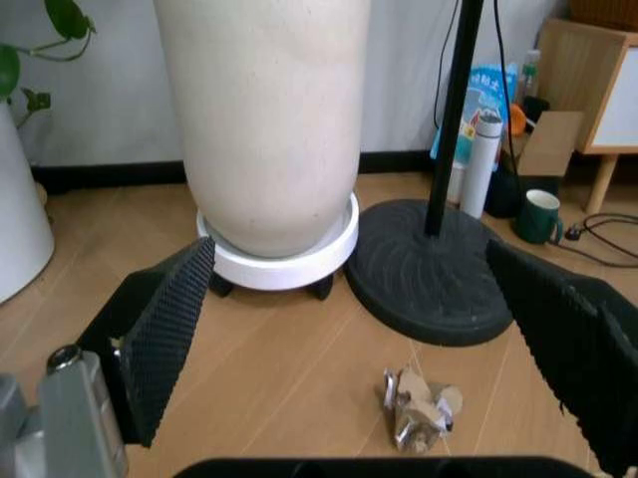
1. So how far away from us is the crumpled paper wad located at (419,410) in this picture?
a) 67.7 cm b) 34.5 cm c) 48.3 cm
c) 48.3 cm
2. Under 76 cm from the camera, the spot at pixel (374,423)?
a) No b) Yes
b) Yes
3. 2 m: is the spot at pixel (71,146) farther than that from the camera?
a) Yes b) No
b) No
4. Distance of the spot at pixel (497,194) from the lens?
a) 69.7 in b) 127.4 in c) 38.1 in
c) 38.1 in
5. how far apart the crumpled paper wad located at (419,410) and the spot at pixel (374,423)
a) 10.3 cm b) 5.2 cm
a) 10.3 cm
